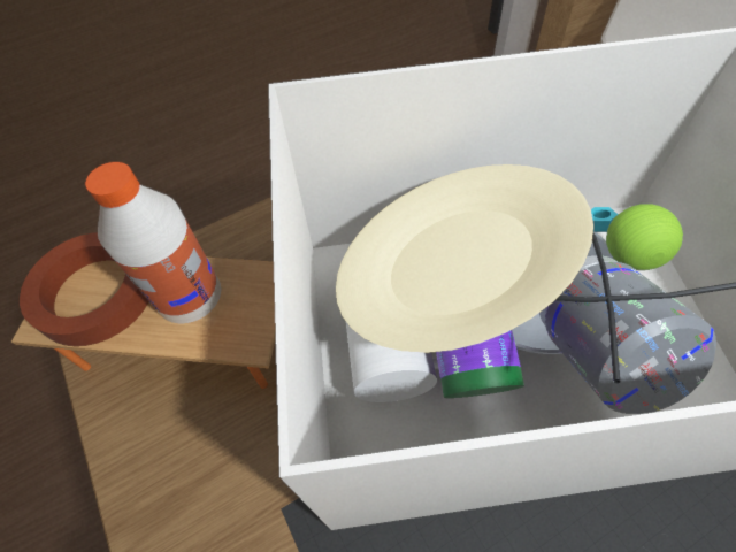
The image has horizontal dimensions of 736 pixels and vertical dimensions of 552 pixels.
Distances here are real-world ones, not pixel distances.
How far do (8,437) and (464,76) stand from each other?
137.3cm

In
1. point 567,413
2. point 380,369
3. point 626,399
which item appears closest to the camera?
point 626,399

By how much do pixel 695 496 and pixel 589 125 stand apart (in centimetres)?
34.0

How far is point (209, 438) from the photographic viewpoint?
460 millimetres

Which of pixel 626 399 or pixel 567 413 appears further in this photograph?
pixel 567 413

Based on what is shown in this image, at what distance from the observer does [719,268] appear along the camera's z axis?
0.47 meters

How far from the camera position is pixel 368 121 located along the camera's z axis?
0.43 metres

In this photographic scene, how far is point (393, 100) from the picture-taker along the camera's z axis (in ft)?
1.37

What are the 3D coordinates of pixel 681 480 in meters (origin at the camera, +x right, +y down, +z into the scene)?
(0.270, 0.176, 0.422)

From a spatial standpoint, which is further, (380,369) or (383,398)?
(383,398)

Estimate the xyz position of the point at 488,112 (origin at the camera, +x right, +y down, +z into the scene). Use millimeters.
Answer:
(108, -147, 440)

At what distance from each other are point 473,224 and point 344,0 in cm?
220.8

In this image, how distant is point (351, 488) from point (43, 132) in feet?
6.82

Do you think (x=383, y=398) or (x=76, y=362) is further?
(x=76, y=362)

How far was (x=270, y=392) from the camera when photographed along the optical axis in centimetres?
48.2

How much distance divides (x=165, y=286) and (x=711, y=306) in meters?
0.51

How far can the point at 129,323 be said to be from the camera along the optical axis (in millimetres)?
438

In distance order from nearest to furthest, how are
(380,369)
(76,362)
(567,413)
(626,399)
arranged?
(626,399)
(380,369)
(567,413)
(76,362)

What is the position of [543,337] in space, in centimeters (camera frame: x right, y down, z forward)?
(17.5, 6.2, 49.1)

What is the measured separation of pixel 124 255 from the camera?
1.154ft

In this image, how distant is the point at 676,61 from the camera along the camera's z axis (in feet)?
1.38

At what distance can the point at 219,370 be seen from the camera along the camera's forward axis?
498 mm

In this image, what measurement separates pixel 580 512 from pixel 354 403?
21.4cm
